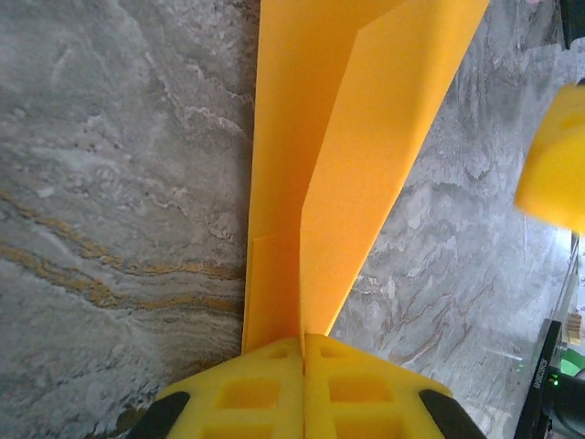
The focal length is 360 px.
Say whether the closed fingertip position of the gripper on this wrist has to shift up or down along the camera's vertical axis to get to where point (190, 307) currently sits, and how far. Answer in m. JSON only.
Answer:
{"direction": "up", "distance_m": 0.017}

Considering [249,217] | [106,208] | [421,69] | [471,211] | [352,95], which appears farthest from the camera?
[471,211]

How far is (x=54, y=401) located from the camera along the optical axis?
5.8cm

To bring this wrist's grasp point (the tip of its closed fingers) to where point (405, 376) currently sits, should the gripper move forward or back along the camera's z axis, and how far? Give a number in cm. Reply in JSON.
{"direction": "back", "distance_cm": 2.5}

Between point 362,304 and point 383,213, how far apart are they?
0.104 feet

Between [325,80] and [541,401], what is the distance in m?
0.441

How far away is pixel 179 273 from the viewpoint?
0.072 m

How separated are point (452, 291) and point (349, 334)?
91 mm

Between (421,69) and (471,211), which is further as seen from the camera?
(471,211)

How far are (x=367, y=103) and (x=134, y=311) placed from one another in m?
0.085

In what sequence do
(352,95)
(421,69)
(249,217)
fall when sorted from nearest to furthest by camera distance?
1. (249,217)
2. (352,95)
3. (421,69)

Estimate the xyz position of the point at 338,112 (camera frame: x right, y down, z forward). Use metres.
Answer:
(0.012, -0.030, 0.101)

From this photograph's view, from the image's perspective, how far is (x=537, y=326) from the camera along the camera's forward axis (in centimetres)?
38.1

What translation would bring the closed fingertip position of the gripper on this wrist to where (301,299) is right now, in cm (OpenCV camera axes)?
(0.0, -1.4, 0.1)

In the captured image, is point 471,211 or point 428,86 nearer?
point 428,86

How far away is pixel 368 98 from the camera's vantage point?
0.357 ft

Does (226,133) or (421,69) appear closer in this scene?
(226,133)

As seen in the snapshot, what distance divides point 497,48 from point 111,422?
9.88 inches

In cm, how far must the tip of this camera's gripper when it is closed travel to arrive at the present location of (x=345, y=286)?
2.7

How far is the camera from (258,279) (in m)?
0.086

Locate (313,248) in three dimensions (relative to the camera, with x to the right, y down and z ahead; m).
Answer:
(0.005, 0.008, 0.100)

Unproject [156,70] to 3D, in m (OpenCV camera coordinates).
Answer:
(-0.026, -0.028, 0.066)

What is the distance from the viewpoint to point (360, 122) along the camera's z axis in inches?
4.25

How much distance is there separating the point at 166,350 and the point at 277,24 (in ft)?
0.247

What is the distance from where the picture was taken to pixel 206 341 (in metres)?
0.078

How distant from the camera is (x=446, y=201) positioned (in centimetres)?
16.9

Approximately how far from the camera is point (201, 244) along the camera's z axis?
0.075 m
